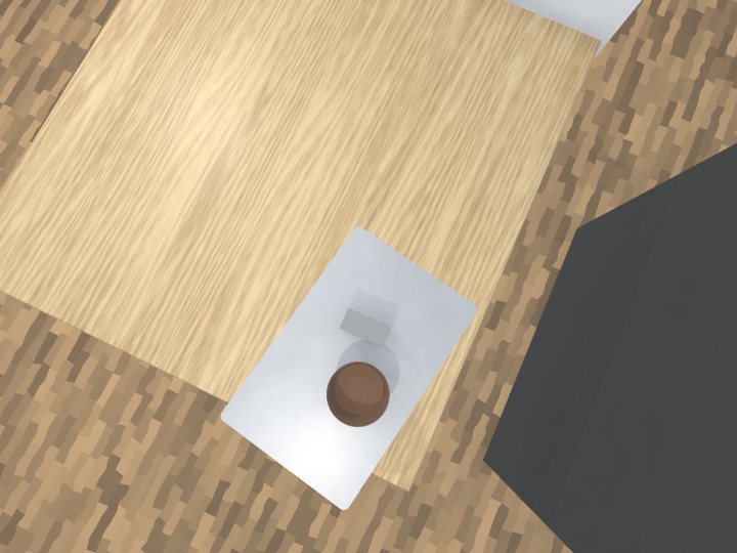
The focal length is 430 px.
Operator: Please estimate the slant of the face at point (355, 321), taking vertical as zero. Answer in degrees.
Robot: 90
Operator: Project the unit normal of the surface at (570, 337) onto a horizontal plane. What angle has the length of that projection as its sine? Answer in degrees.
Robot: 90
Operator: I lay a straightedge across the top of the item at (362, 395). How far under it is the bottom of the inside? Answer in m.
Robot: 0.060
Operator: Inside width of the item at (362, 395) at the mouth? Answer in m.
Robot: 0.086
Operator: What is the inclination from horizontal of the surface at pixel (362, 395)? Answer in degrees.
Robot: 0
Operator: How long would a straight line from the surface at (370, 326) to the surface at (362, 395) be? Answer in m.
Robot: 0.118
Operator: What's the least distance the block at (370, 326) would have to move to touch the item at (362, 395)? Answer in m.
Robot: 0.029
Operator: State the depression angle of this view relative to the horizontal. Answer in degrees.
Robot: 81
